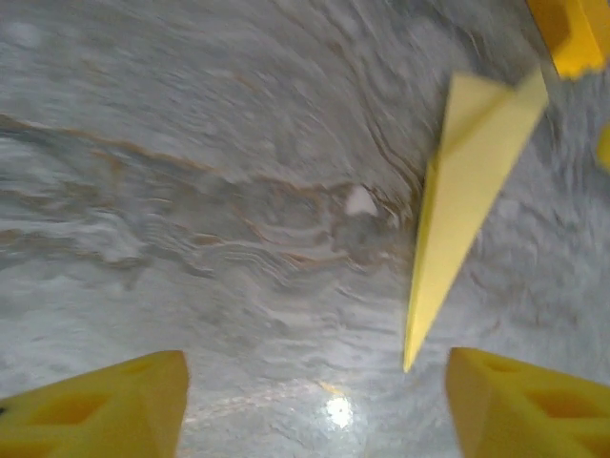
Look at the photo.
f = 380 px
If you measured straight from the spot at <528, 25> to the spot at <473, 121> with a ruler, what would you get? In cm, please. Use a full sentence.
The actual distance between the spot at <528, 25> and the spot at <473, 121> is close to 10.4 cm.
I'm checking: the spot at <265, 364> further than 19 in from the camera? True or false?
false
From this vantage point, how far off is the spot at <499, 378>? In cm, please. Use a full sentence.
Measured from the camera, the spot at <499, 378> is 7.2 cm away.
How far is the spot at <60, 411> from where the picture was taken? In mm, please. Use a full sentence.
The spot at <60, 411> lies at roughly 69 mm from the camera.
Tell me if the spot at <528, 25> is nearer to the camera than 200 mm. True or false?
false
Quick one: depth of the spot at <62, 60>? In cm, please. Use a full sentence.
From the viewpoint of this photo, the spot at <62, 60> is 16.1 cm away.
